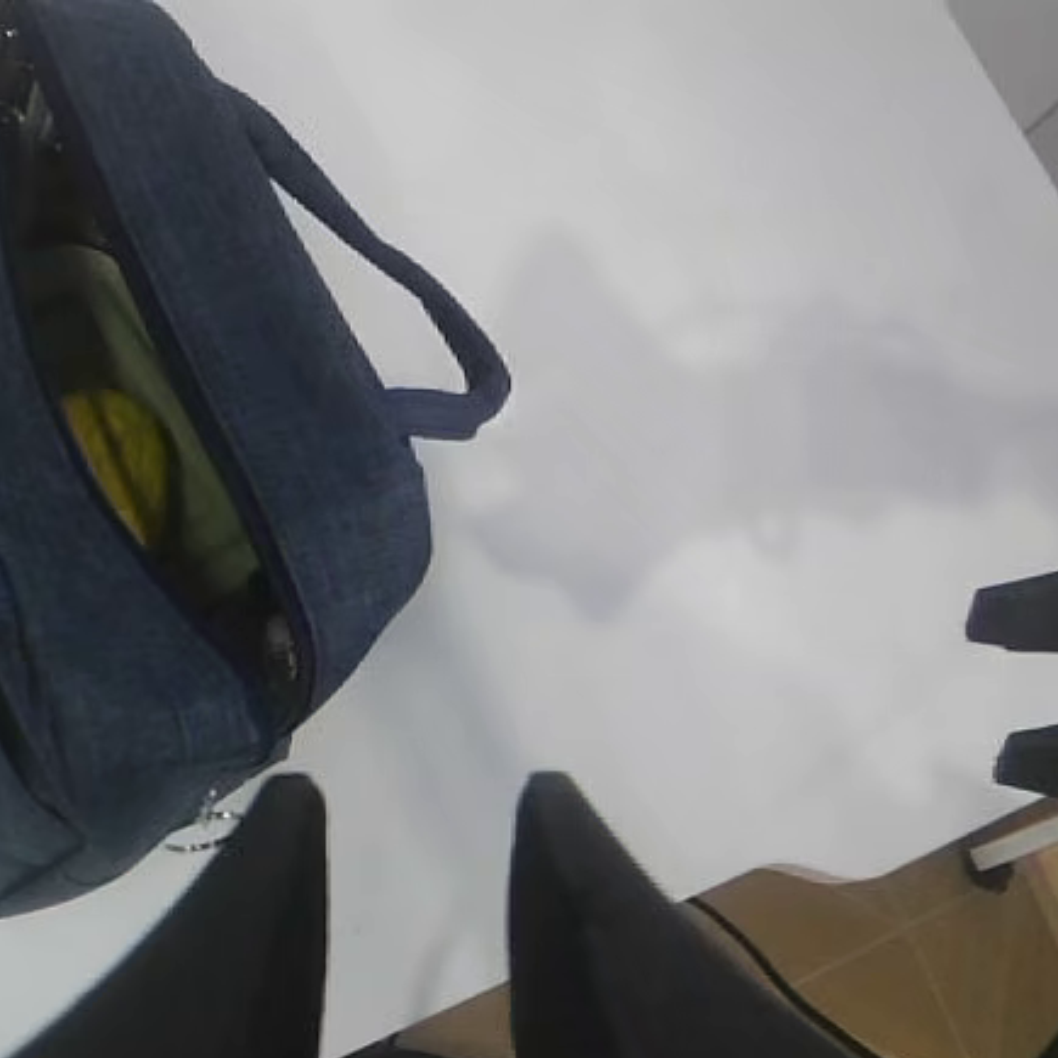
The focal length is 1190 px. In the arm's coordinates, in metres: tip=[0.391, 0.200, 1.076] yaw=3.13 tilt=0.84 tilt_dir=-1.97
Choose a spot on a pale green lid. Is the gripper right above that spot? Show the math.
Pale green lid: at (86, 302)
Spot straight below the gripper: (34, 996)
Gap right in the image ≈ -0.018 m (measured parallel to the ground, though from here the point appears right of the landing spot)
Gap up in the image ≈ 0.208 m
Image right, in the arm's axes = (cos(yaw), sin(yaw)) = (cos(3.13), sin(3.13)) = (-1.000, 0.012)
Image up, in the arm's axes = (-sin(yaw), cos(yaw)) = (-0.012, -1.000)
Move = gap right × image right + gap up × image up = -0.018 × (-1.000, 0.012) + 0.208 × (-0.012, -1.000) = (0.016, -0.208) m
Goal = tip + move = (0.391, 0.200) + (0.016, -0.208) = (0.407, -0.008) m
Distance to move = √(0.016² + (-0.208)²) = 0.209 m
Lined up (within 0.02 m)? 0.209 ≥ 0.02, so no
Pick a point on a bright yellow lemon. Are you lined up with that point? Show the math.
Bright yellow lemon: at (125, 460)
Spot straight below the gripper: (34, 996)
Gap right in the image ≈ -0.004 m
Gap up in the image ≈ 0.147 m
Image right, in the arm's axes = (cos(yaw), sin(yaw)) = (cos(3.13), sin(3.13)) = (-1.000, 0.012)
Image up, in the arm's axes = (-sin(yaw), cos(yaw)) = (-0.012, -1.000)
Move = gap right × image right + gap up × image up = -0.004 × (-1.000, 0.012) + 0.147 × (-0.012, -1.000) = (0.002, -0.147) m
Goal = tip + move = (0.391, 0.200) + (0.002, -0.147) = (0.393, 0.053) m
Distance to move = √(0.002² + (-0.147)²) = 0.147 m
Lined up (within 0.02 m)? 0.147 ≥ 0.02, so no
